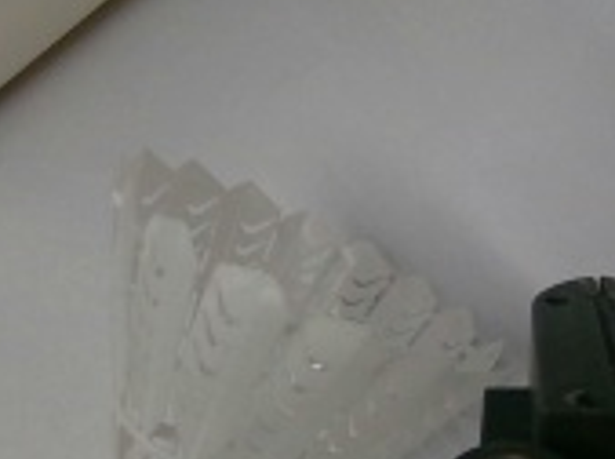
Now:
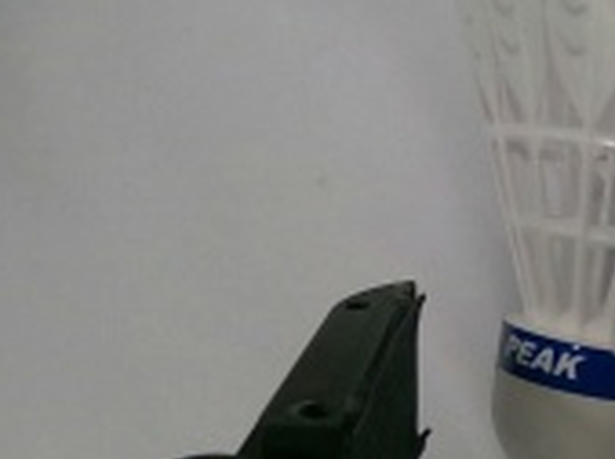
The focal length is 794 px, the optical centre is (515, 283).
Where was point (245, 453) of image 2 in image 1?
on the gripper
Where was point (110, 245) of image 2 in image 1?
out of view
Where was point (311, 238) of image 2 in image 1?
out of view
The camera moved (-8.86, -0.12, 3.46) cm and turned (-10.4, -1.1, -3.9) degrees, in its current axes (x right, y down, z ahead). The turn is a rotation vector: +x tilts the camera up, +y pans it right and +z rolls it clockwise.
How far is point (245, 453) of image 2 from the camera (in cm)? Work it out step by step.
Same point in image 1: it moves with the camera, so can't triangulate
Depth by eye ≈ 6.9 cm
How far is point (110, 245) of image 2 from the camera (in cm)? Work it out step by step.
Same point in image 1: out of view, so can't triangulate
Depth by eye ≈ 15.6 cm
